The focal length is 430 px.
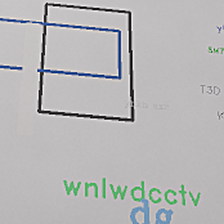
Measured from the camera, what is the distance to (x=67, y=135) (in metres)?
0.142

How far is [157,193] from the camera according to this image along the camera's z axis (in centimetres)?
14.3

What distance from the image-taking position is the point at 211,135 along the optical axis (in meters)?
0.155

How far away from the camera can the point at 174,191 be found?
0.145 metres

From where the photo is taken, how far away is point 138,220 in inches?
5.46

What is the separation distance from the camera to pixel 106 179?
140mm
